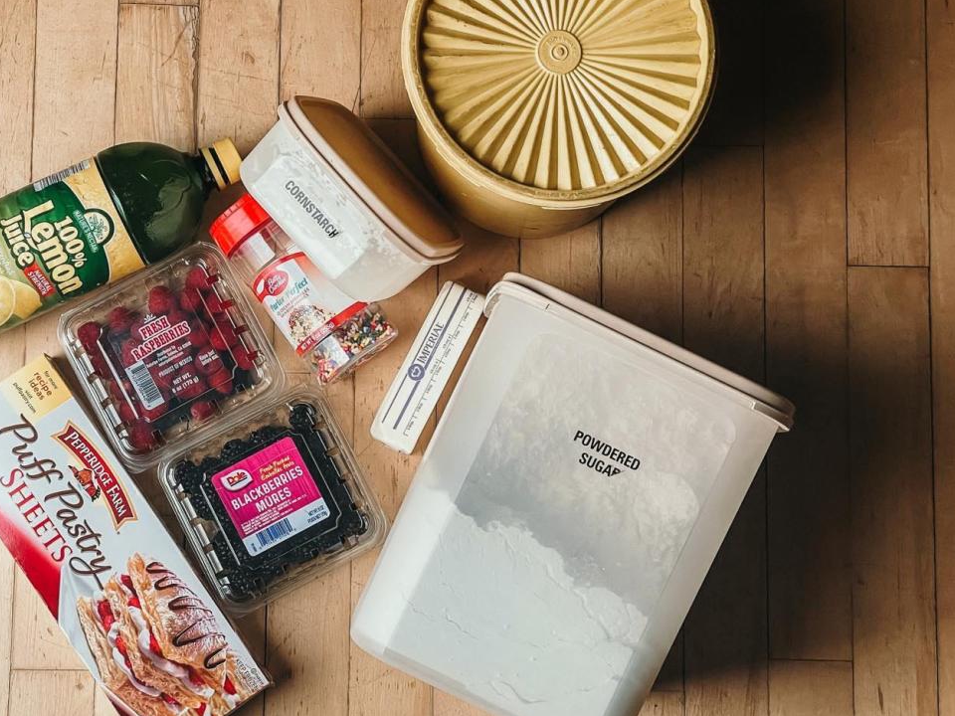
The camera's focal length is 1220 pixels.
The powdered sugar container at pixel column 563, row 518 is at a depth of 27.3in.
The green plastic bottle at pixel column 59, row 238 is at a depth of 31.1in.
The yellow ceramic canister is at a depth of 27.8in.
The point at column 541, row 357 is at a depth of 27.7in.
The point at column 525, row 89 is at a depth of 28.0in.
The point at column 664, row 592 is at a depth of 27.3in.
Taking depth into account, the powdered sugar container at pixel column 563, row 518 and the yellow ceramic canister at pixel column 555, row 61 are 10.4in apart.
